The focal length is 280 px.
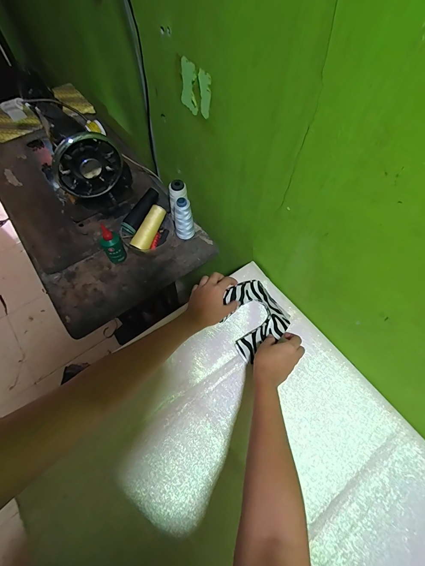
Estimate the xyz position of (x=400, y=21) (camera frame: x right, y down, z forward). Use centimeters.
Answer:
(15.4, -21.4, 22.6)

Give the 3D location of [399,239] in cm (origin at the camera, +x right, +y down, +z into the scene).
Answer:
(22.5, -5.2, 33.1)

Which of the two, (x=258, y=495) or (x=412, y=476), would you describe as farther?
(x=412, y=476)

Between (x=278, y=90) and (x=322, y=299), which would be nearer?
(x=278, y=90)

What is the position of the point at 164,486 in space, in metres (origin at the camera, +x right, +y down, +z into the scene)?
(-0.079, 0.335, 0.454)

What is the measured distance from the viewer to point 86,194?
60.7 centimetres

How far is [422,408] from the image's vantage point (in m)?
0.443

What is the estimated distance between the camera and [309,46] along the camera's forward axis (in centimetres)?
29.7

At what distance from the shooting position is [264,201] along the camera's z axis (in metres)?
0.511

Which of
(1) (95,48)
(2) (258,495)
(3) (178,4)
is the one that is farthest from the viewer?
(1) (95,48)

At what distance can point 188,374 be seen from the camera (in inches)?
21.09

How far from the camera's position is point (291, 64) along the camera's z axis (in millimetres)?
325

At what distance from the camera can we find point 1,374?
1278 mm

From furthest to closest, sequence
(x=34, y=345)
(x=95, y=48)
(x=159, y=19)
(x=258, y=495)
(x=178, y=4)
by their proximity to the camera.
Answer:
(x=34, y=345) → (x=95, y=48) → (x=159, y=19) → (x=178, y=4) → (x=258, y=495)

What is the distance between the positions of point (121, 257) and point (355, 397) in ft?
1.872

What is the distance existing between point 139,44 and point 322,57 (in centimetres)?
42.2

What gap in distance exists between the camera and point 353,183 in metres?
0.341

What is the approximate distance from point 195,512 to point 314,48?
65.0 cm

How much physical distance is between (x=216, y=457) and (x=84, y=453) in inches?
8.97

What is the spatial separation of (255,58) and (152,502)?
675 mm

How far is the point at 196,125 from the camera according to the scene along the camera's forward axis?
1.862 feet

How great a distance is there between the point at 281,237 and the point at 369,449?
0.407 metres
